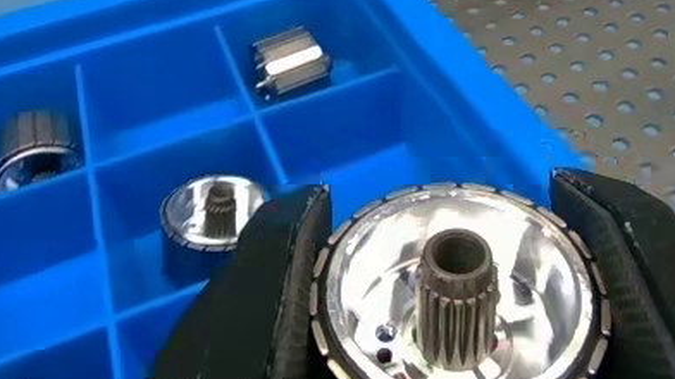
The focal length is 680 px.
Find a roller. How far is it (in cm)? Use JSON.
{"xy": [457, 335], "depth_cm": 7.7}
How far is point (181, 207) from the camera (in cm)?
19.2
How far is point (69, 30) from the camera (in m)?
0.228
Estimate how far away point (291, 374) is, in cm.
6.9
